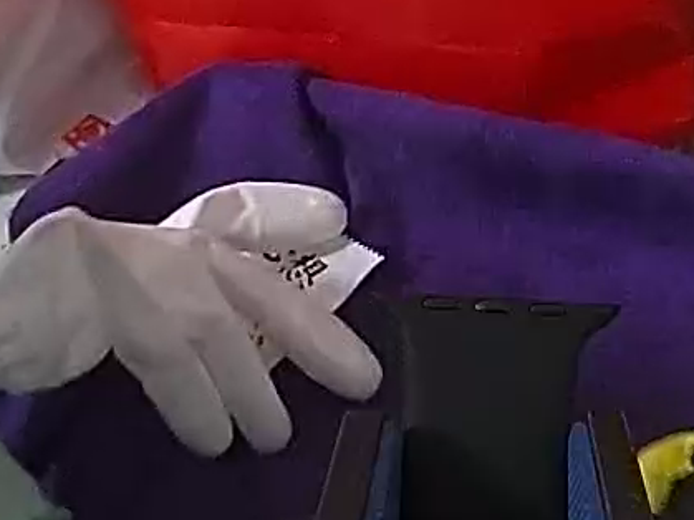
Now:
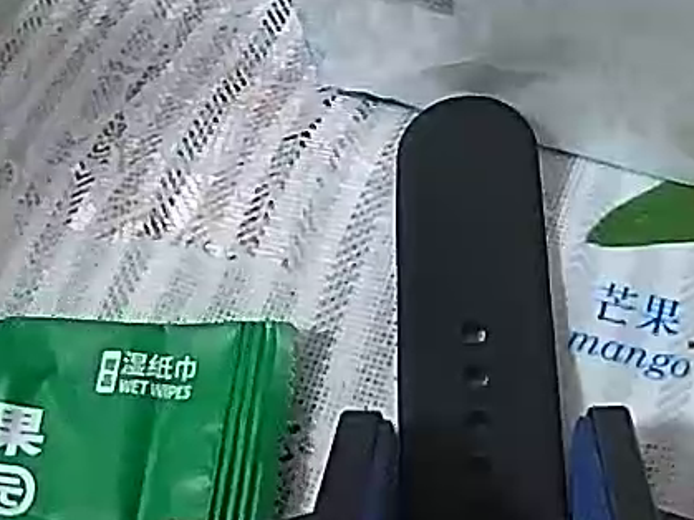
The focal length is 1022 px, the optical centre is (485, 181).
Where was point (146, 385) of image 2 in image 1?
out of view
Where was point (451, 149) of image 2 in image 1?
out of view
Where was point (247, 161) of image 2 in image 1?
out of view
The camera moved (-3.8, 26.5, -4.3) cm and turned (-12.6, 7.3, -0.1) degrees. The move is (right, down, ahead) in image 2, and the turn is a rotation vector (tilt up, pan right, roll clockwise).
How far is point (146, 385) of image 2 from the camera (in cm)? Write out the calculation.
Same point in image 1: out of view, so can't triangulate
Depth: about 12.8 cm
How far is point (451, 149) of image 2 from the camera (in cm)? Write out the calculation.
Same point in image 1: out of view, so can't triangulate
Depth: about 14.7 cm
